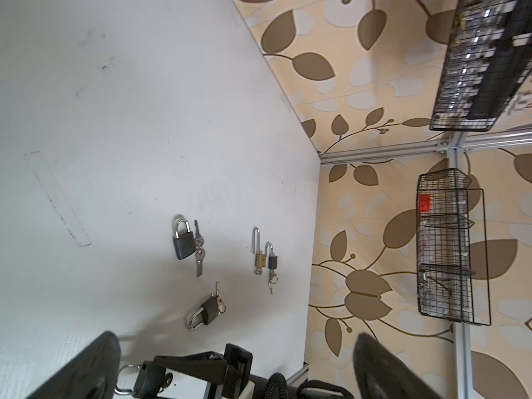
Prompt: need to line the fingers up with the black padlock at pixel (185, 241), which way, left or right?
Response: left

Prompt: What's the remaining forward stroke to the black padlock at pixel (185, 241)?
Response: 21.7 centimeters

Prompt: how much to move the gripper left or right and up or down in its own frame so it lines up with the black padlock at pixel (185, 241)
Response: left: 6.9 centimeters, down: 9.3 centimeters

